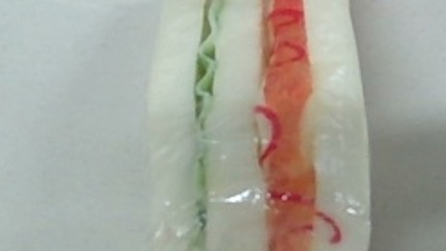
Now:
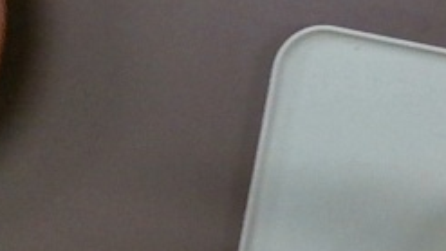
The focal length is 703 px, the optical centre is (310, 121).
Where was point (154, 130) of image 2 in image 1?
out of view
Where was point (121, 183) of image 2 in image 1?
out of view
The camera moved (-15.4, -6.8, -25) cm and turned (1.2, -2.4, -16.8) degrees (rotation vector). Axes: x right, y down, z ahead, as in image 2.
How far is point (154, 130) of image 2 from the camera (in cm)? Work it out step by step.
In image 1: out of view, so can't triangulate
Estimated depth ≈ 48.7 cm
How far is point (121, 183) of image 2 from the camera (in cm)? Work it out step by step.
In image 1: out of view, so can't triangulate
Estimated depth ≈ 49.3 cm
